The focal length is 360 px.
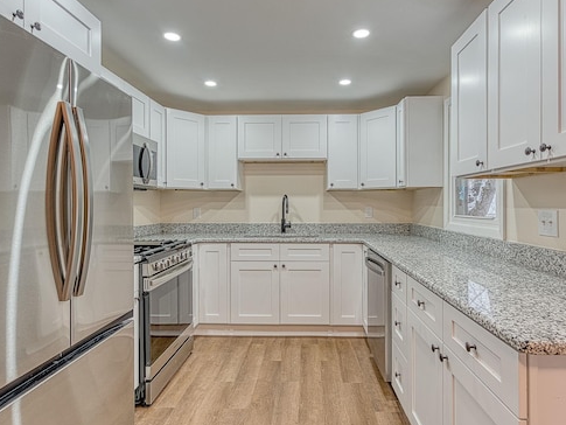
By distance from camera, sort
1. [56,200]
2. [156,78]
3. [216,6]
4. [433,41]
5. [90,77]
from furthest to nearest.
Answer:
[156,78], [433,41], [216,6], [90,77], [56,200]

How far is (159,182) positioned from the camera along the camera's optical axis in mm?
3406

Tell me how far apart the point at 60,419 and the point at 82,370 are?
17 cm

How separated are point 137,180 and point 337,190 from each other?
220 cm

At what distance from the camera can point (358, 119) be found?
376cm

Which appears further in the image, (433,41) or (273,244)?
(273,244)

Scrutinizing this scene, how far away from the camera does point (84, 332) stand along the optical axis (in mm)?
1473

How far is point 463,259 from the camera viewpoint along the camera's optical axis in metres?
2.15

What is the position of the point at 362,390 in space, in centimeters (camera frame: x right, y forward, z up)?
(54, 245, -120)

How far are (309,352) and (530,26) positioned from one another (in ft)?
8.92

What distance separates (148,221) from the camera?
385cm

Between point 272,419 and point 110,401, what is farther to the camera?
point 272,419

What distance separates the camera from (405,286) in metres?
2.02

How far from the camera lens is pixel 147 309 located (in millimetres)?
2323

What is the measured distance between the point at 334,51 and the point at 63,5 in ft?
5.59

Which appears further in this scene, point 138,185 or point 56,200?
point 138,185

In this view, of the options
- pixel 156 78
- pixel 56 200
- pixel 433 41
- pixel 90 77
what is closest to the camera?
pixel 56 200

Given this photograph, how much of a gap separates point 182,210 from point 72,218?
2.92 m

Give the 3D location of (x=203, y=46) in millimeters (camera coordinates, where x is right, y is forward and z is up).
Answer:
(-559, 2579, 1182)

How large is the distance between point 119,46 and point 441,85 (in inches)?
107

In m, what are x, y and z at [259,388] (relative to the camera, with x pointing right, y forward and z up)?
(-0.16, 2.51, -1.20)

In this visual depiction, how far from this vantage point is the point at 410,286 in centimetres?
192

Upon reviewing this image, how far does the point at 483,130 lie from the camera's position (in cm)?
166
